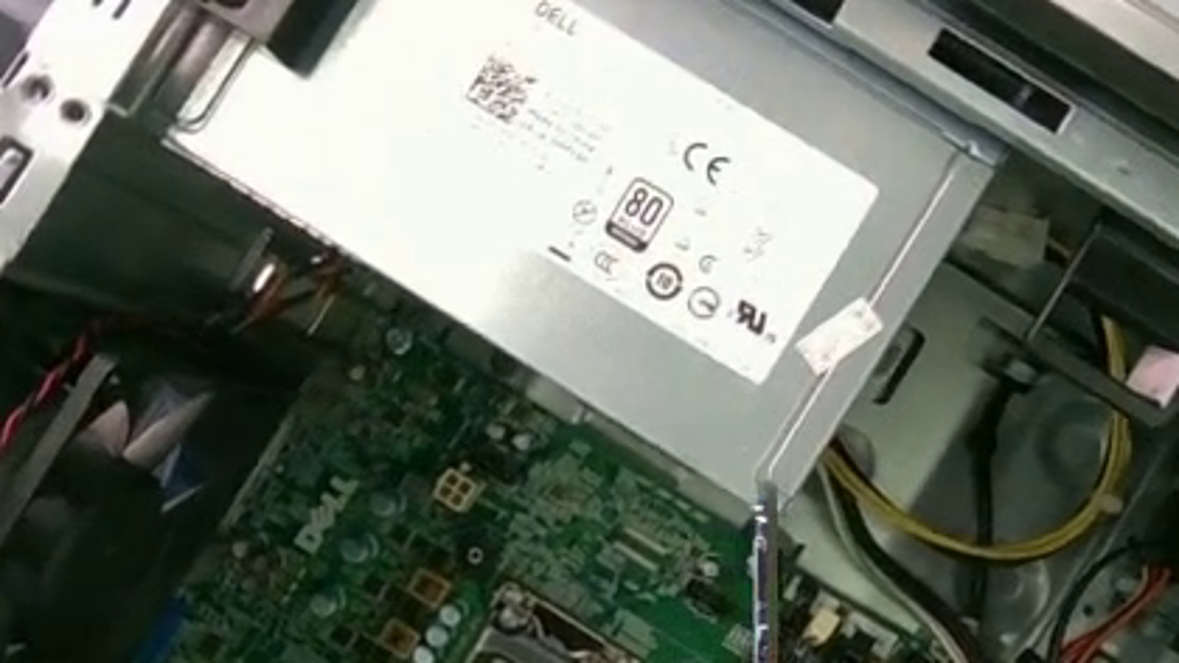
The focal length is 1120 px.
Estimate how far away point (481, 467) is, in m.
0.344
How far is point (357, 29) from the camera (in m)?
0.206
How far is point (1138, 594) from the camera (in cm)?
31.1
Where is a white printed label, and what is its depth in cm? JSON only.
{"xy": [680, 203], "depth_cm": 20.4}
